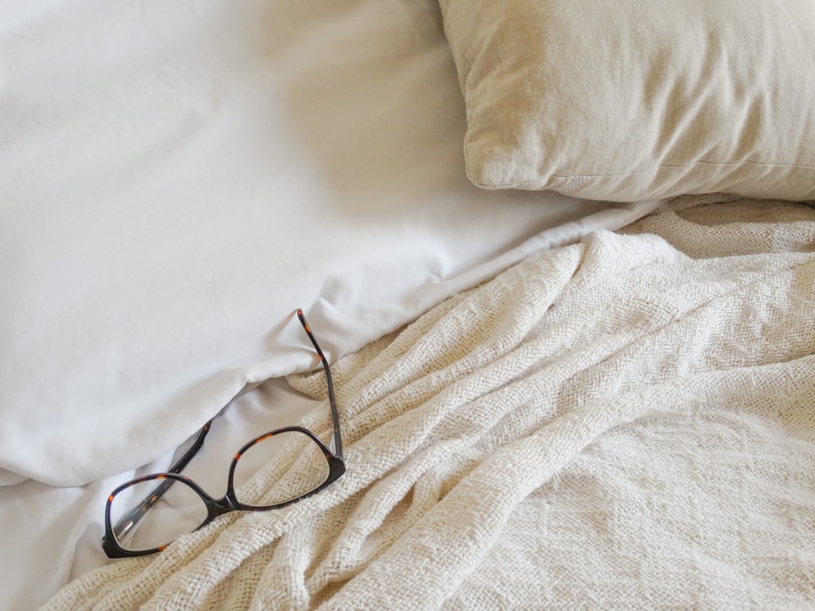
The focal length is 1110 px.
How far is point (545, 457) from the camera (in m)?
0.58
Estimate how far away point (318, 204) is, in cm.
65.6
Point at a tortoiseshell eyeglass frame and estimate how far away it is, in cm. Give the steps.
Location: (229, 497)
Opposite edges: (102, 541), (337, 411)
Size in the image = √((337 - 102)² + (541 - 411)²) = 269 px
True size ≈ 14.2 cm
Depth = focal length × true size / size in the image = 1110 × 14.2 / 269 = 58.6 cm
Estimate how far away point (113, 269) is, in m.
0.60
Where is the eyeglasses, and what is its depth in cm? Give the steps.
Location: (195, 507)
Opposite edges: (102, 539), (339, 429)
Size in the image = √((339 - 102)² + (539 - 429)²) = 261 px
True size ≈ 14.0 cm
Depth = focal length × true size / size in the image = 1110 × 14.0 / 261 = 59.5 cm
